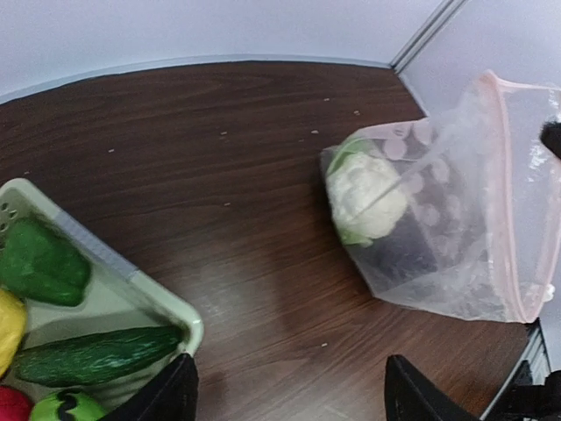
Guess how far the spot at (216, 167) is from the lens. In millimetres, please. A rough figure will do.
340 mm
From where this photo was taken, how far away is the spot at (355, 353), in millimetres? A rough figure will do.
315 mm
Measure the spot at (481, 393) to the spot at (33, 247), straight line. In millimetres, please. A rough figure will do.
622 mm
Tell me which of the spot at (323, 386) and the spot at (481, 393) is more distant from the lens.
The spot at (481, 393)
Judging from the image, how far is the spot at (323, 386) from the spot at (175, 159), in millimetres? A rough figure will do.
307 mm
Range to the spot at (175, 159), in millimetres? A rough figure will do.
324 mm
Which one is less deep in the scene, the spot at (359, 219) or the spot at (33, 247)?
The spot at (33, 247)
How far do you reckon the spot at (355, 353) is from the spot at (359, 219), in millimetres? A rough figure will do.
157 mm
